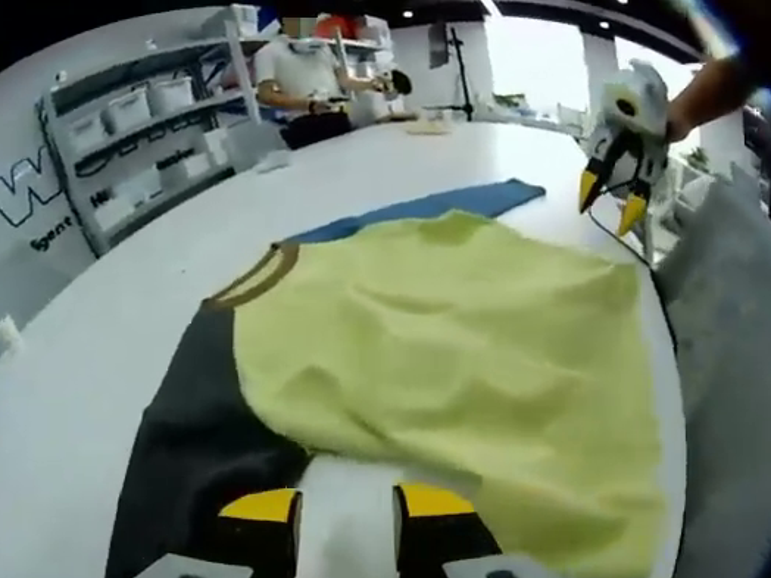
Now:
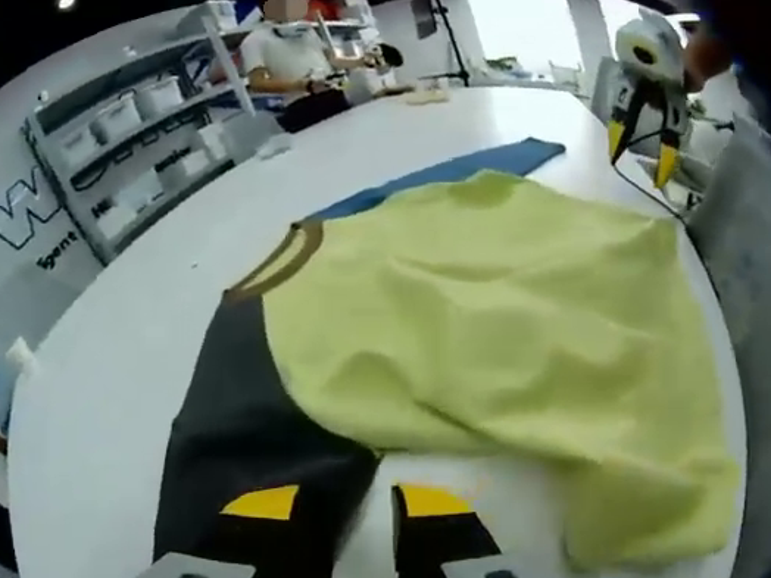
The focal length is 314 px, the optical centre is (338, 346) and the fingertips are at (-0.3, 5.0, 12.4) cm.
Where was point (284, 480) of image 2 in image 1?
[232, 470]
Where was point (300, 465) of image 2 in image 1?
[248, 458]
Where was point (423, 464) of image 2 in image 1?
[346, 466]
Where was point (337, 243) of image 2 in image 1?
[308, 267]
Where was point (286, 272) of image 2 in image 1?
[259, 289]
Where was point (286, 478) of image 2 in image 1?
[234, 469]
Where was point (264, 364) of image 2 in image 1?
[228, 368]
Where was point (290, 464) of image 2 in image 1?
[238, 453]
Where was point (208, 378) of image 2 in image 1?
[181, 374]
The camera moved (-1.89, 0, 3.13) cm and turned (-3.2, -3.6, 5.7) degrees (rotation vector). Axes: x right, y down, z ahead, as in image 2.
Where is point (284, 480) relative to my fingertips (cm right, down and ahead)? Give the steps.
In image 1: (232, 470)
Lens distortion: too large to triangulate
Depth ≈ 14.0 cm
Right of the camera ≈ -2.6 cm
Down from the camera ≈ 6.4 cm
From the fingertips = (right, down, depth) − fingertips = (-2.6, 6.4, 14.0) − (-0.3, 5.0, 12.4) = (-2.3, 1.4, 1.6) cm
Between the fingers? no
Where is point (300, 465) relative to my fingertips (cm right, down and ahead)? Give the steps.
In image 1: (248, 458)
Lens distortion: too large to triangulate
Depth ≈ 14.5 cm
Right of the camera ≈ -1.9 cm
Down from the camera ≈ 5.8 cm
From the fingertips = (right, down, depth) − fingertips = (-1.9, 5.8, 14.5) − (-0.3, 5.0, 12.4) = (-1.6, 0.8, 2.1) cm
Between the fingers? no
